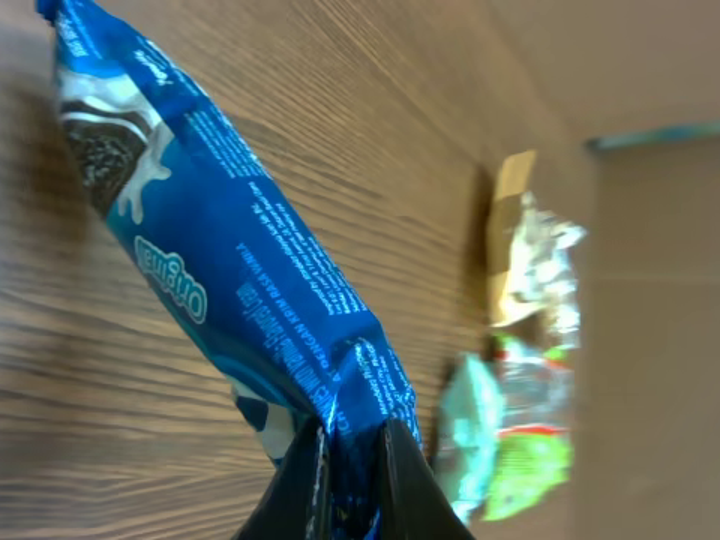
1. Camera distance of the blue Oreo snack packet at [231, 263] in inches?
Close to 3.9 inches.
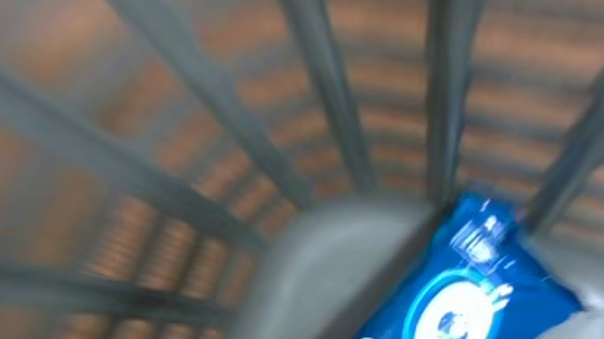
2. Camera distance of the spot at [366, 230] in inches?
Close to 8.4 inches.
